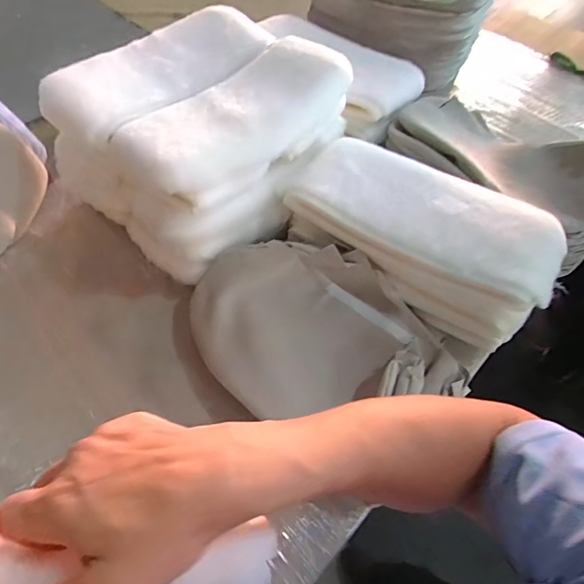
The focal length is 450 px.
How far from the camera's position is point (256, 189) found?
837 millimetres

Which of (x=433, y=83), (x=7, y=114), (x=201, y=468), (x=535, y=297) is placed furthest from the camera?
(x=433, y=83)

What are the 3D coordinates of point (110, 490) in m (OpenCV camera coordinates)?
(-0.100, 0.109, 0.249)

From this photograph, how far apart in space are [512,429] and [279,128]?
0.660 metres

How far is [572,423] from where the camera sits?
1798 millimetres

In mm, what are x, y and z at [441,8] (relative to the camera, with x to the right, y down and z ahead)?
(349, -662, 1056)

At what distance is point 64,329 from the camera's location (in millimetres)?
857

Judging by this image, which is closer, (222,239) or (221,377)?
(221,377)

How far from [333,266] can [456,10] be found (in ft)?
2.347

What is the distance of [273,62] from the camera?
895 mm

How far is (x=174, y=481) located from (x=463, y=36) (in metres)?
1.232

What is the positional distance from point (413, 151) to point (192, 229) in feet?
1.640

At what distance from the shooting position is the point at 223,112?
79.9cm

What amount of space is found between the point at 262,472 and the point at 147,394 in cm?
60.3

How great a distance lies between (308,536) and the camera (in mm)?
673

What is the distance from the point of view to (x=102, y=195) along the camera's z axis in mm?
954

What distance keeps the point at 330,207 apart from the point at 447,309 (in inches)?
10.70

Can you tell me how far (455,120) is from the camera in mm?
1016

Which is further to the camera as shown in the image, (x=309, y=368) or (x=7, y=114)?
(x=7, y=114)

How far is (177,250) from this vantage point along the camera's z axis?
844 mm

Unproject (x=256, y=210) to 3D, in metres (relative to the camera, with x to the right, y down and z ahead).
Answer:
(-0.066, -0.153, 0.849)

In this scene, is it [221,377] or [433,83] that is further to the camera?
[433,83]

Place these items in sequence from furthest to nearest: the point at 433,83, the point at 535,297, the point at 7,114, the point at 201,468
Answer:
the point at 433,83 → the point at 7,114 → the point at 535,297 → the point at 201,468
